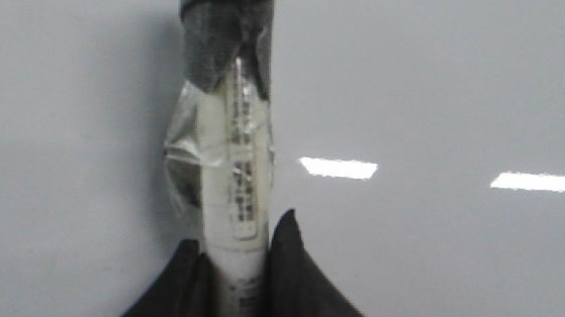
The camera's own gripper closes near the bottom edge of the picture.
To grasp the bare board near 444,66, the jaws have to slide right.
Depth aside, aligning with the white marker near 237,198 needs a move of 0.1 cm to the left and 3.0 cm up.
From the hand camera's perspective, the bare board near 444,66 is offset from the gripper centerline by 4.7 cm up.
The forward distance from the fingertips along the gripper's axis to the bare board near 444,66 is 5.6 cm.
